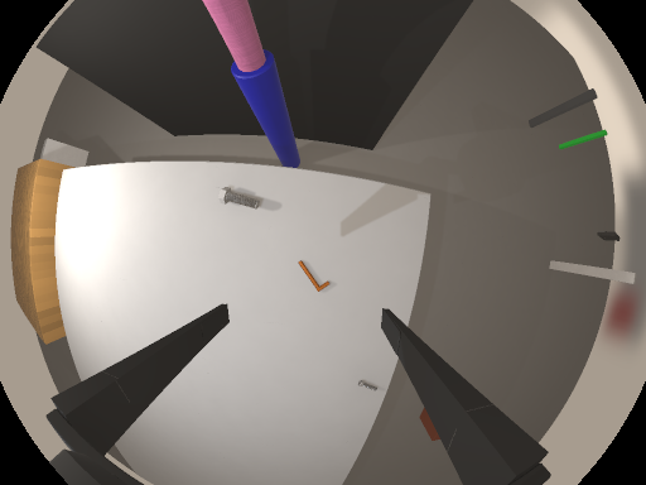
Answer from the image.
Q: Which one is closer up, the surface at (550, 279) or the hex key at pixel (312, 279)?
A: the hex key at pixel (312, 279)
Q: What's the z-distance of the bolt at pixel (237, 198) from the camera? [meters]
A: around 0.327 m
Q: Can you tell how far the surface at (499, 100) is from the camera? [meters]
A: around 0.986 m
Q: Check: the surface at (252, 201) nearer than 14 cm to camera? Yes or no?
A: no
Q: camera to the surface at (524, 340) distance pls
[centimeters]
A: around 106.9 cm
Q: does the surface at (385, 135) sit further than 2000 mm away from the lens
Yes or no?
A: no
